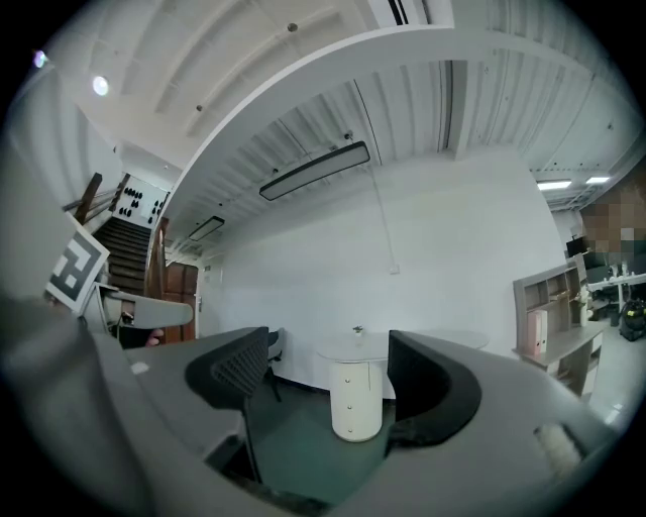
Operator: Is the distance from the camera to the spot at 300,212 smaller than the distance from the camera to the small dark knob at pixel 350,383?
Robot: No
